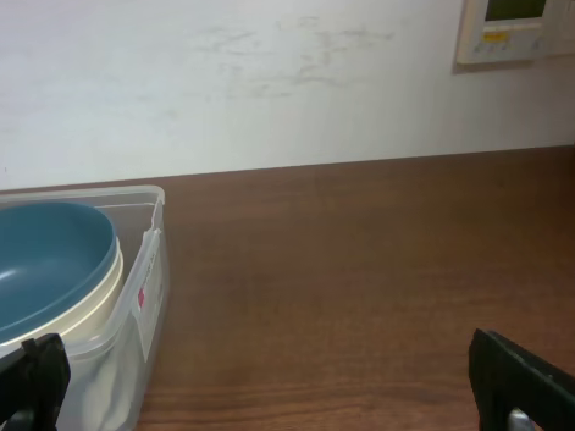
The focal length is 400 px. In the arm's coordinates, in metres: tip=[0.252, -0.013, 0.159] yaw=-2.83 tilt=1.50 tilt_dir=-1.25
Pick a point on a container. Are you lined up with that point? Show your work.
Container: at (121, 362)
Spot straight below the gripper: below the image
Gap right in the image ≈ -0.092 m
Gap up in the image ≈ 0.100 m
Image right, in the arm's axes = (cos(yaw), sin(yaw)) = (cos(-2.83), sin(-2.83)) = (-0.952, -0.307)
Image up, in the arm's axes = (-sin(yaw), cos(yaw)) = (0.307, -0.952)
Move = gap right × image right + gap up × image up = -0.092 × (-0.952, -0.307) + 0.100 × (0.307, -0.952) = (0.118, -0.067) m
Target = tip + move = (0.252, -0.013) + (0.118, -0.067) = (0.370, -0.080) m
Distance to move = √(0.118² + (-0.067)²) = 0.136 m
Lined up (within 0.02 m)? 0.136 ≥ 0.02, so no
